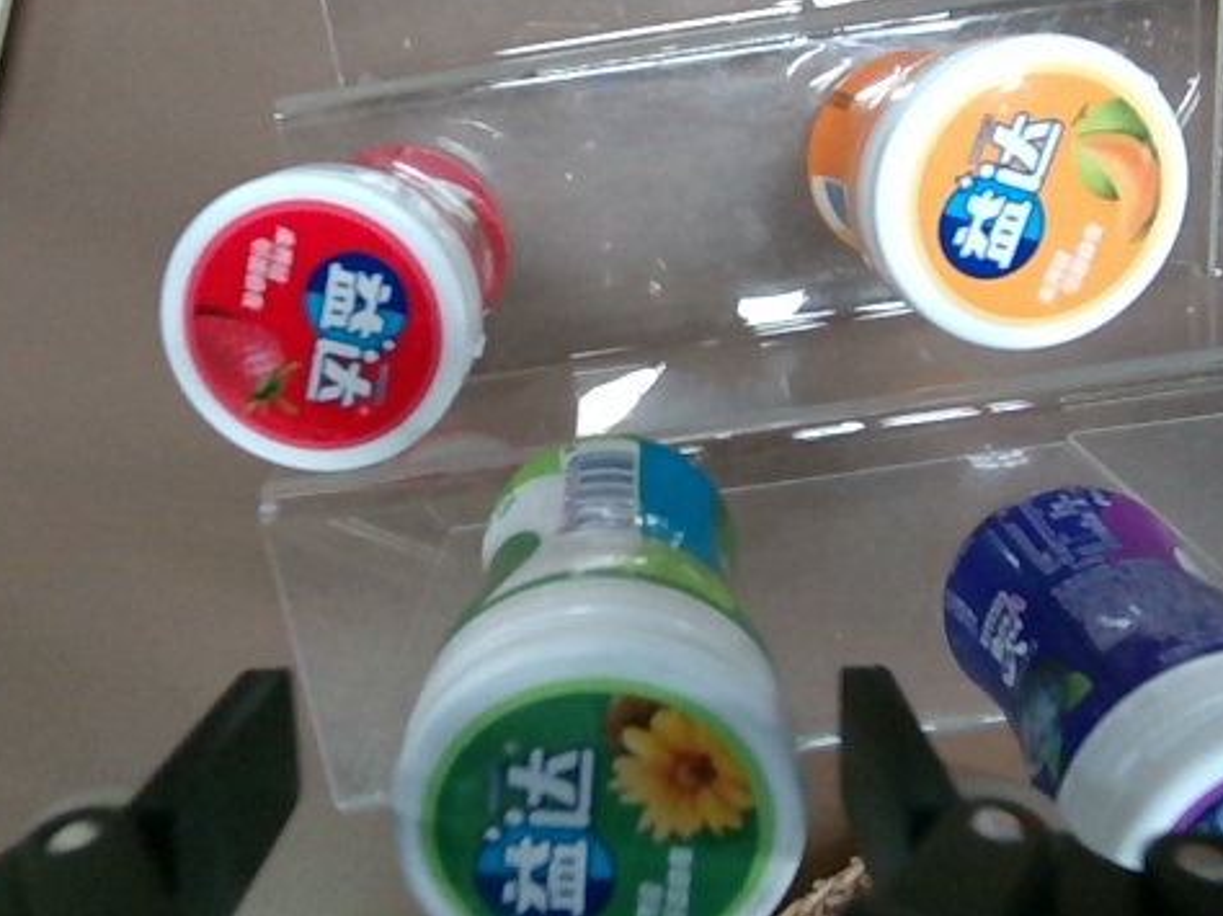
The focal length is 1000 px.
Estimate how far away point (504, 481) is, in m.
0.21
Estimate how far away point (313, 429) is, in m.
0.18
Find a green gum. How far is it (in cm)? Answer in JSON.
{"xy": [597, 741], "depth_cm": 12.5}
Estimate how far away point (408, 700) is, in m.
0.22
